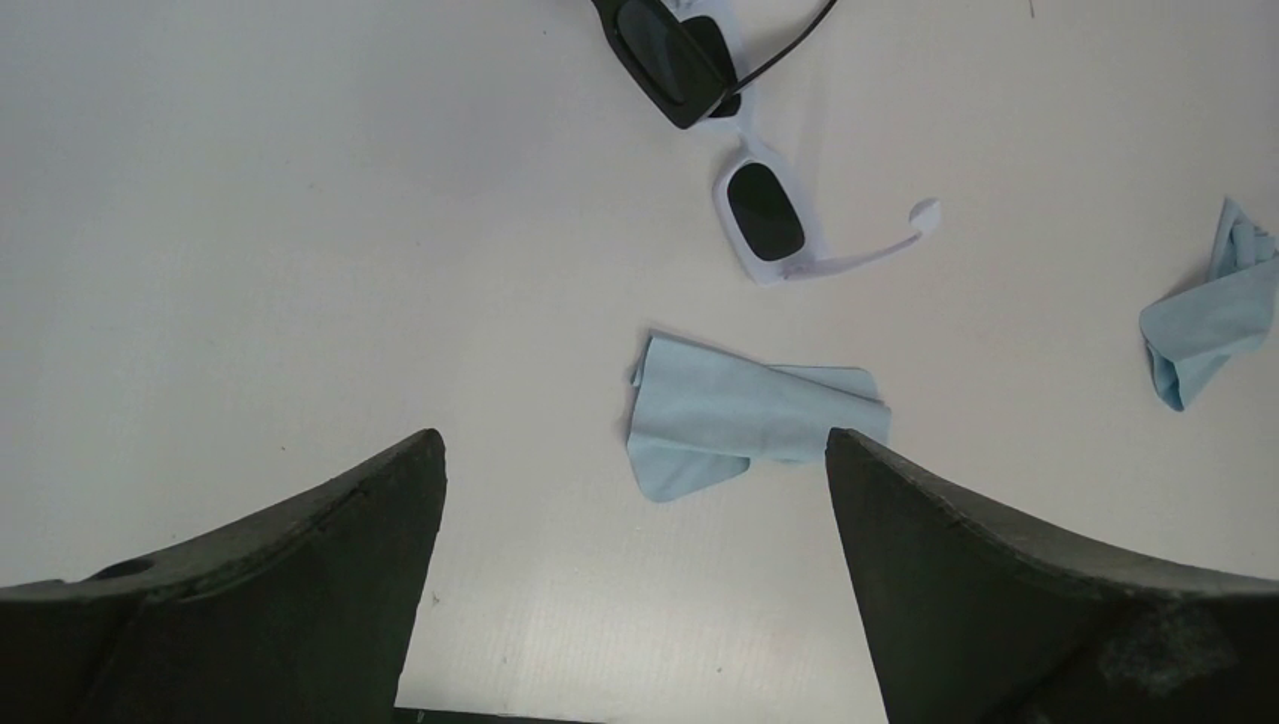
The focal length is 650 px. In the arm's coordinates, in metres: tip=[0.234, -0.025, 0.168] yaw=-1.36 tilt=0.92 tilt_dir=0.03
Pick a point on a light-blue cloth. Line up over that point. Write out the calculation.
Light-blue cloth: pixel (730, 411)
Where the gripper would land: (560, 408)
Offset right in the picture: about 0.084 m
Offset up in the picture: about -0.003 m
Picture right, in the arm's axes = (cos(yaw), sin(yaw)) = (cos(-1.36), sin(-1.36)) = (0.209, -0.978)
Picture up, in the arm's axes = (-sin(yaw), cos(yaw)) = (0.978, 0.209)
Move = offset right * picture right + offset up * picture up = 0.084 * (0.209, -0.978) + (-0.003) * (0.978, 0.209) = (0.015, -0.083) m
Goal = tip + move = (0.234, -0.025) + (0.015, -0.083) = (0.249, -0.108) m
Length of the move = sqrt(0.015^2 + (-0.083)^2) = 0.084 m
Lined up before moving (within 0.02 m)? 0.084 >= 0.02, so no
